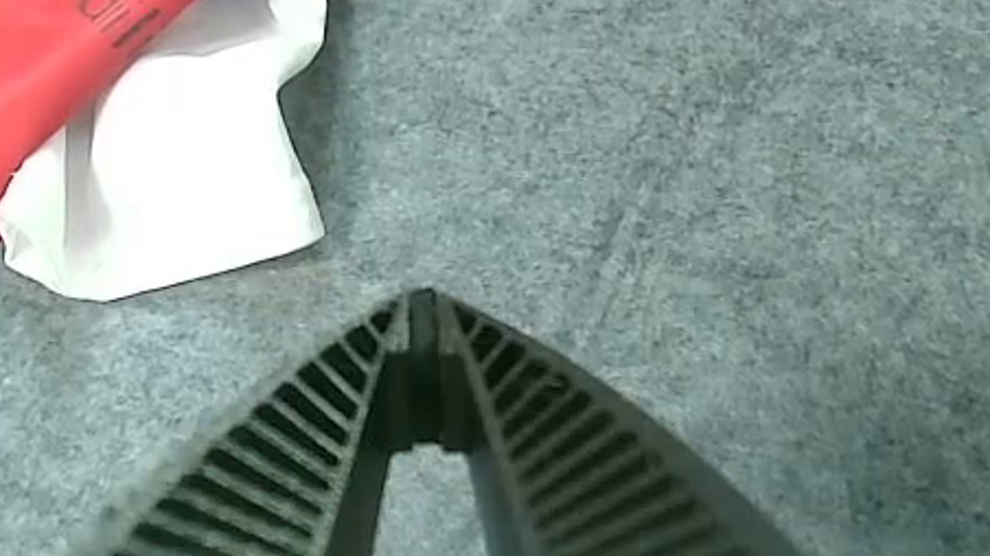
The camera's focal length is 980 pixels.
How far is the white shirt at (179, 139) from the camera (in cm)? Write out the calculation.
Actual size ≈ 7.6 cm
Edges: (121, 77), (286, 252)
Size in the image = √((286 − 121)² + (252 − 77)²) = 241 px
Depth = focal length × actual size ÷ size in the image = 980 × 7.6 ÷ 241 = 30.9 cm
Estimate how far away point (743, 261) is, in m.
0.28
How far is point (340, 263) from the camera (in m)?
0.30
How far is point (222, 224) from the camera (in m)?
0.29
